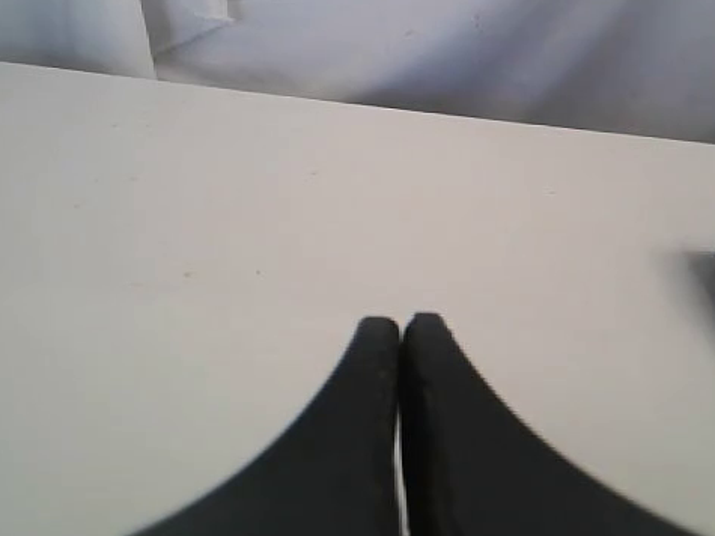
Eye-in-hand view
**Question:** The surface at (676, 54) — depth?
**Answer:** Approximately 32.1 in.

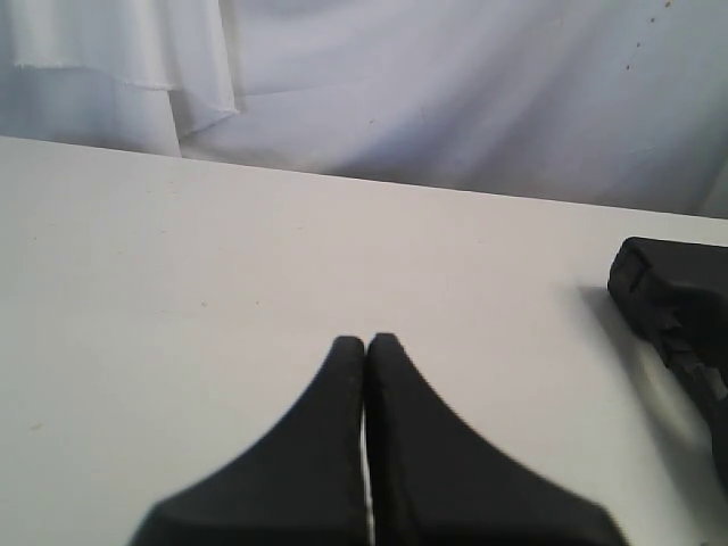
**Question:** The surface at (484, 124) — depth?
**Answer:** Approximately 33.3 in.

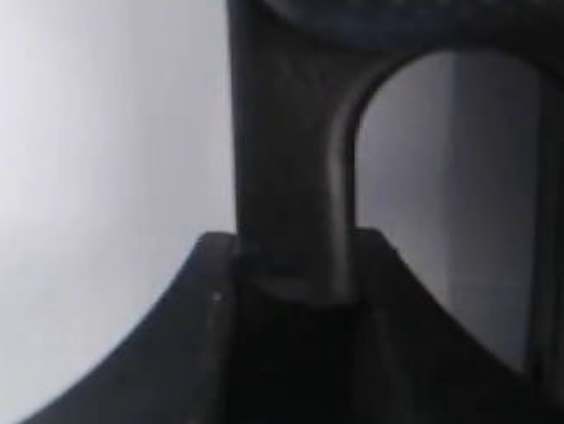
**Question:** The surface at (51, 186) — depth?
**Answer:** Approximately 5.8 in.

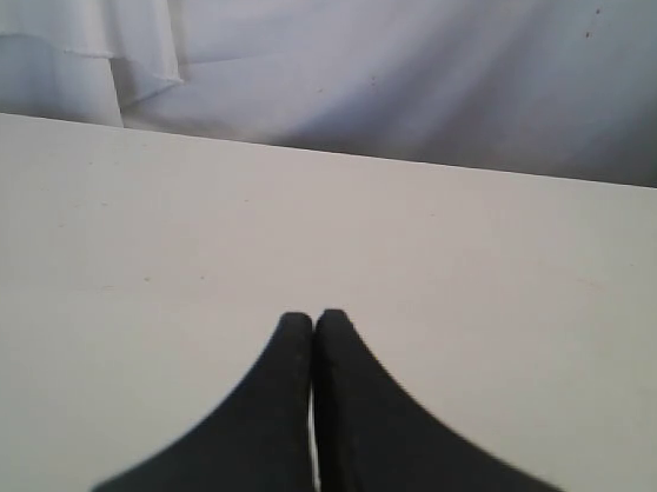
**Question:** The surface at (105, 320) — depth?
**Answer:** Approximately 16.2 in.

